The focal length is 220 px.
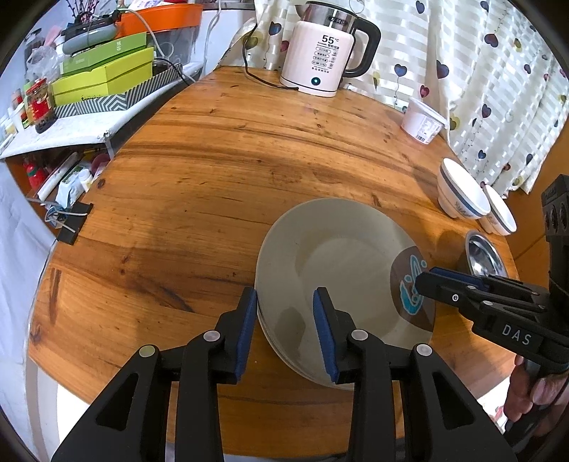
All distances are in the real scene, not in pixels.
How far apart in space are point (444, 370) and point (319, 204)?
0.486 ft

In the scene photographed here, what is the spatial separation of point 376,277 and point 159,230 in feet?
0.609

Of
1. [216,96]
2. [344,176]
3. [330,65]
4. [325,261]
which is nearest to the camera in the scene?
[325,261]

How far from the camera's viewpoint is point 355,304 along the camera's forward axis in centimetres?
14.6

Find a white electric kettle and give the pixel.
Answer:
(320, 50)

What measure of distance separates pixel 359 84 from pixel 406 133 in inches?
9.34

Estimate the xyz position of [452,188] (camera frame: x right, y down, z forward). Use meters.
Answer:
(0.236, -0.069, 0.231)

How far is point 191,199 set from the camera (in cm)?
19.4

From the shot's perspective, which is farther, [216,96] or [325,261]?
[216,96]

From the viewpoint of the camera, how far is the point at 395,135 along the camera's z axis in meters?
0.396

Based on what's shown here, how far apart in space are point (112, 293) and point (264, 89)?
17.91 inches

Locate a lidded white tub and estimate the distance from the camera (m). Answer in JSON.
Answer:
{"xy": [423, 119], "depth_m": 0.373}

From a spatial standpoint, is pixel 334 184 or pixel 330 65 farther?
pixel 330 65

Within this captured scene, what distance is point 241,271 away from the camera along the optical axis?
0.545ft

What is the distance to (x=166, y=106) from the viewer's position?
287mm

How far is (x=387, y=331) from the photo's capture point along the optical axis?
0.438ft

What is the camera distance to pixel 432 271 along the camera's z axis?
0.514 feet

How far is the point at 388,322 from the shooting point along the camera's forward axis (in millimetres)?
139

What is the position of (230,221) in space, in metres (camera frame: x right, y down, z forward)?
(-0.046, -0.015, 0.189)

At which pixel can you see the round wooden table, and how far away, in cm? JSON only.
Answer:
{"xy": [213, 171], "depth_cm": 21.9}
